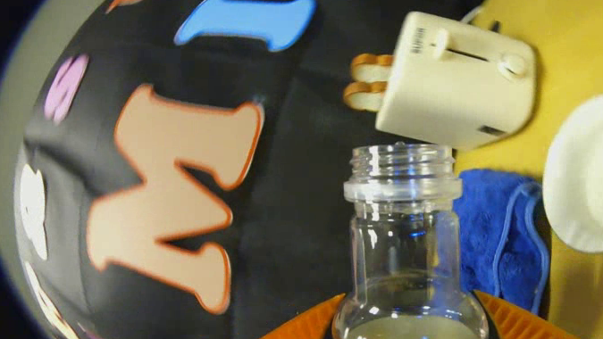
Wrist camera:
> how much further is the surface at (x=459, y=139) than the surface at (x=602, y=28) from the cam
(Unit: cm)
Approximately 23.0 cm.
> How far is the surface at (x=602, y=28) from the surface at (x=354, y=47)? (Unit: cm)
Approximately 39.2 cm.
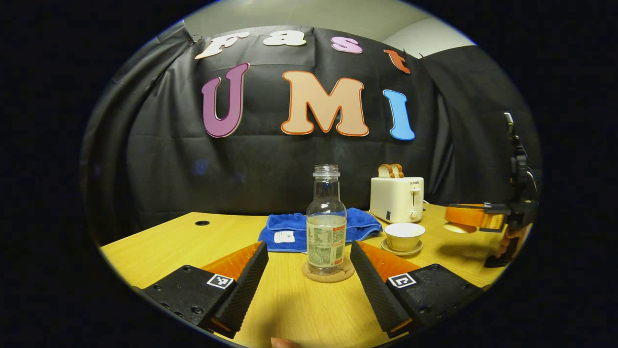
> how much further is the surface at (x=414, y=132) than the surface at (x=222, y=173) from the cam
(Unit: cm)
Approximately 8.2 cm.
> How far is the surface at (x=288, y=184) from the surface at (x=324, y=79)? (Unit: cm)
Approximately 49.6 cm.
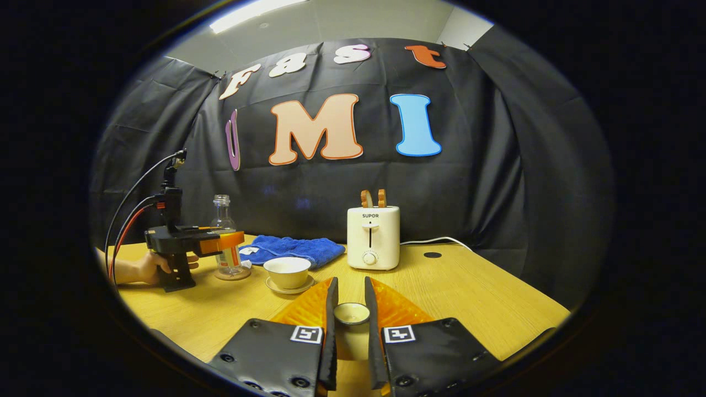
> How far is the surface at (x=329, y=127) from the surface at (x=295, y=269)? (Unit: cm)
Approximately 57.2 cm.
